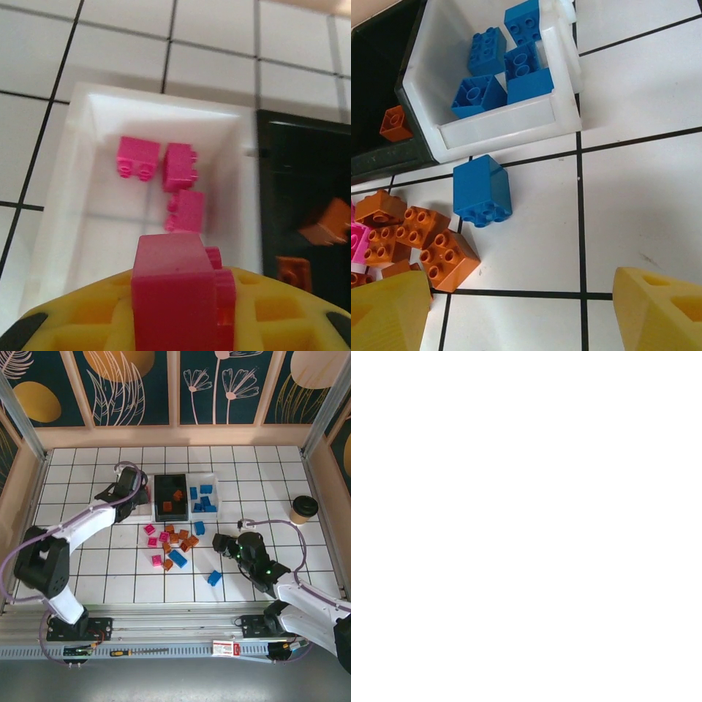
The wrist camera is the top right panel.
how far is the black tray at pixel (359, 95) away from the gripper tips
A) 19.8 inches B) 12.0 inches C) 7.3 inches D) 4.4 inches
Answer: B) 12.0 inches
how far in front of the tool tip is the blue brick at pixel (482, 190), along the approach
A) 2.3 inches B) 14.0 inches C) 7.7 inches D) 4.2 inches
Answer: D) 4.2 inches
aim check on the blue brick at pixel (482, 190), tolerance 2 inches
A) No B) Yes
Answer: B) Yes
